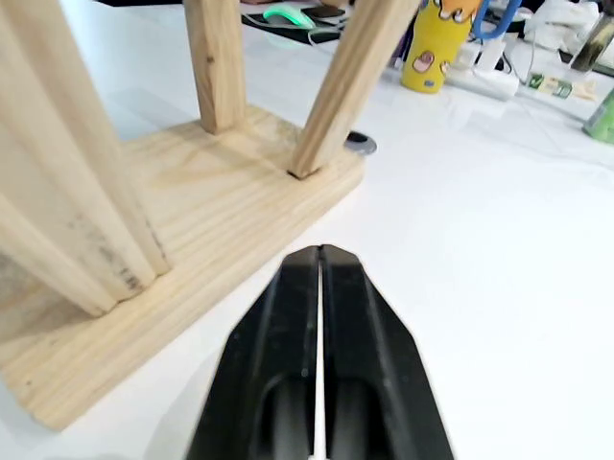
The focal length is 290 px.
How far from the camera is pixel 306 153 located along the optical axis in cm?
20.1

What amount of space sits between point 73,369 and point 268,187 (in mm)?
141

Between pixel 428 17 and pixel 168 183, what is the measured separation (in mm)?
461

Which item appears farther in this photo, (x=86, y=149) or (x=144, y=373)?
(x=144, y=373)

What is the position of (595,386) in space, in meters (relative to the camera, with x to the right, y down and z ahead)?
(0.154, 0.077, 0.155)

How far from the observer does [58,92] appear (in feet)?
0.232

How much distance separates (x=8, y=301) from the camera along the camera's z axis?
4.86 inches

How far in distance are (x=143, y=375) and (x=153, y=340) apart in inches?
0.66

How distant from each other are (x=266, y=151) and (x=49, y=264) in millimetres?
169

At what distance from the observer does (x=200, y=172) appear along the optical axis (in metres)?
0.204

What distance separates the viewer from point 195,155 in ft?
0.716

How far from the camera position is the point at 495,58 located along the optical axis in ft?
1.722

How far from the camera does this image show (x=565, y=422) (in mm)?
139

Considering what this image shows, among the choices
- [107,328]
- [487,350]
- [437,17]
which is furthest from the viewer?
[437,17]

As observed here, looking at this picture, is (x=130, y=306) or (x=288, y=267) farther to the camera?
(x=130, y=306)

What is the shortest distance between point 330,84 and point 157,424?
0.628ft

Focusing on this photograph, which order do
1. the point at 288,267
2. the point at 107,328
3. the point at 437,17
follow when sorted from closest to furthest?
the point at 288,267
the point at 107,328
the point at 437,17

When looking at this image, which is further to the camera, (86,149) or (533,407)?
(533,407)

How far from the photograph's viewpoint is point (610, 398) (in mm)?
151

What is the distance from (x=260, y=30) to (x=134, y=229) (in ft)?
2.245

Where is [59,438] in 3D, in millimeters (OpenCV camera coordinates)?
(-99, 77, 112)

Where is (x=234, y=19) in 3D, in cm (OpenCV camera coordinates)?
(-5.4, -16.0, 20.8)

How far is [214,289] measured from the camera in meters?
0.152
